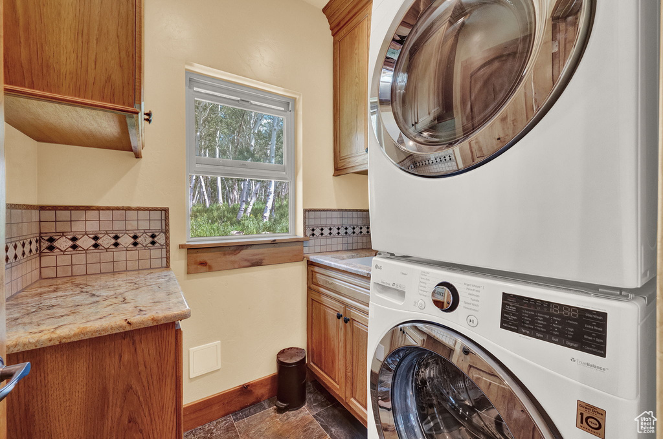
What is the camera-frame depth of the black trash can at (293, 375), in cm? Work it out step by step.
Edges: (291, 346), (291, 410)
Physical size across the line of sight ≈ 37.9 cm
Apparent size = 410 - 346 = 64 px
Focal length ≈ 290 px
Distance = focal length × physical size / apparent size = 290 × 37.9 / 64 = 171.7 cm
